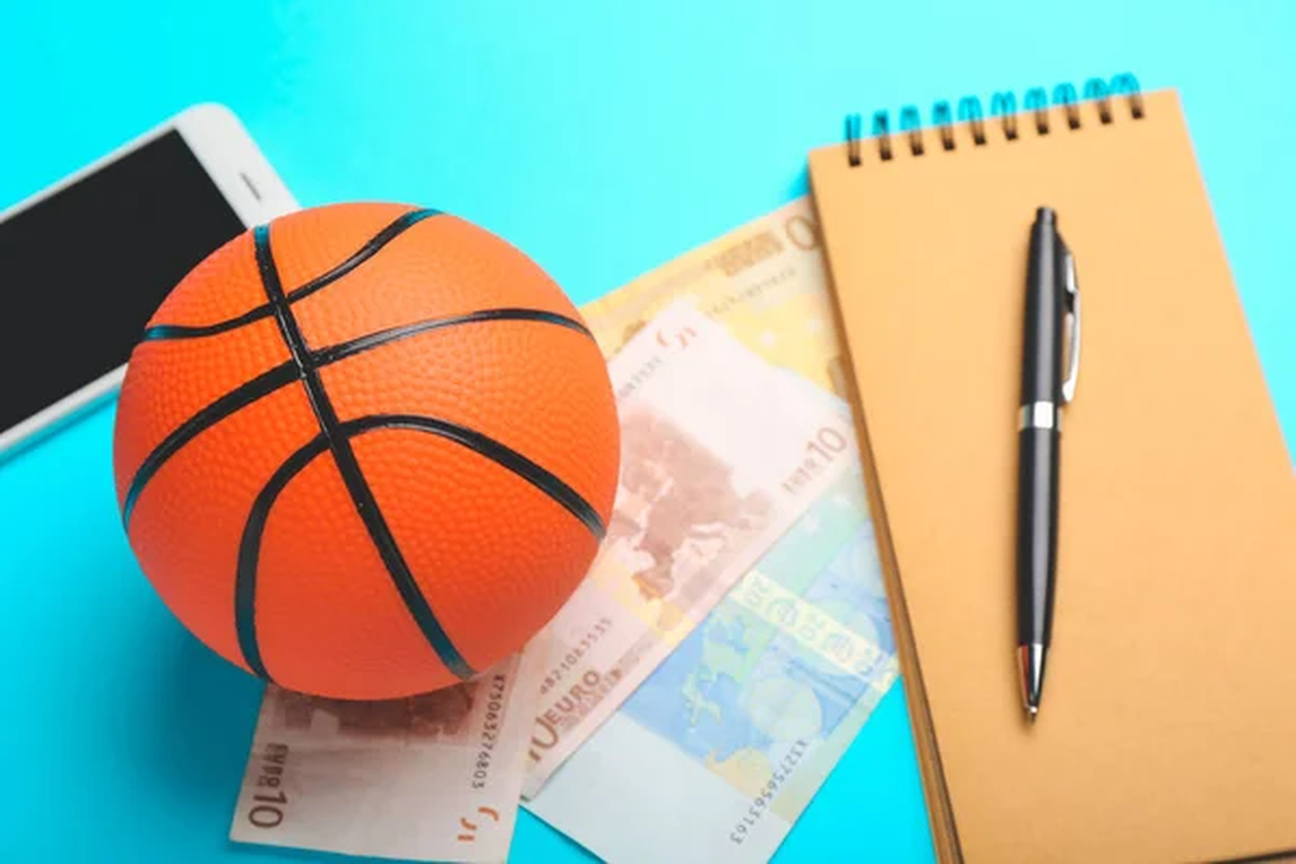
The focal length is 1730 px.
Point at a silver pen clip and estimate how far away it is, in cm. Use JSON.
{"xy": [1072, 325], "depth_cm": 47.2}
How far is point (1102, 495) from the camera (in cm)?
46.4
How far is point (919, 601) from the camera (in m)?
0.461
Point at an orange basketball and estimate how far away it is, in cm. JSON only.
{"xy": [366, 450], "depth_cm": 37.3}
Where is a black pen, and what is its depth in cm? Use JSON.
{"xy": [1044, 441], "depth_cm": 46.0}
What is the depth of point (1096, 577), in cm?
45.8
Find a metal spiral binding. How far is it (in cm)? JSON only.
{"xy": [996, 113], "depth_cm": 50.0}
